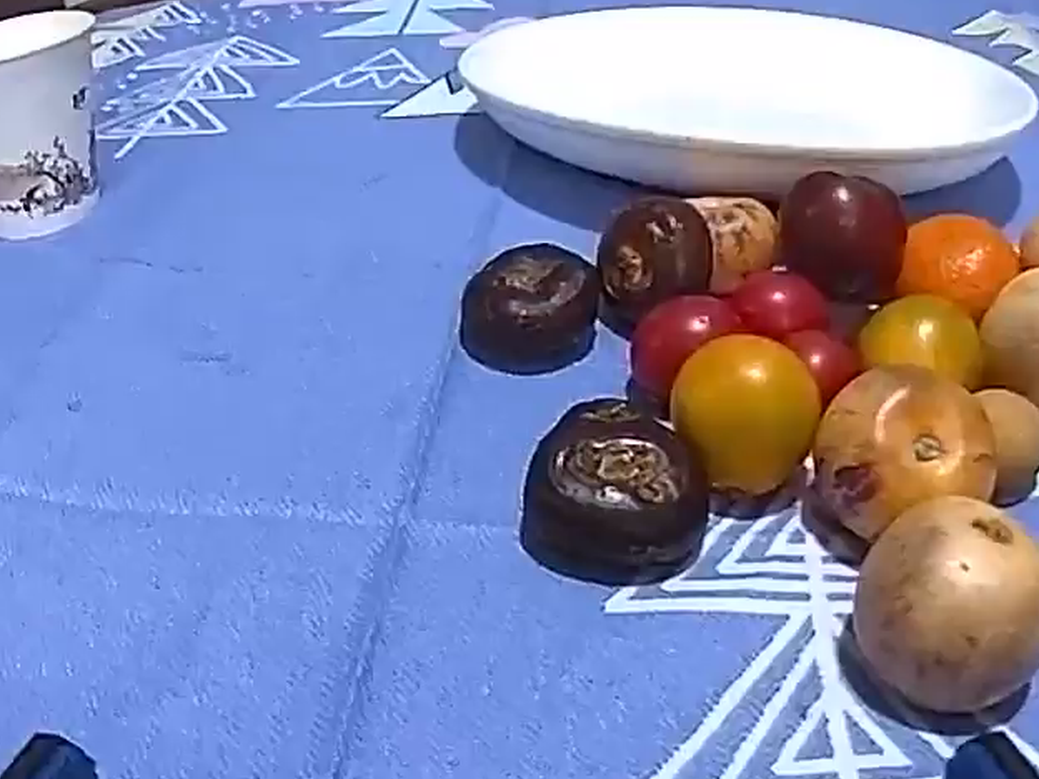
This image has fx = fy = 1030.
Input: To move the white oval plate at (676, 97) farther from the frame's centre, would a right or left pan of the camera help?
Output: Left
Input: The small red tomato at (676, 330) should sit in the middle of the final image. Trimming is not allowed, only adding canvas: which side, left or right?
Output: Right
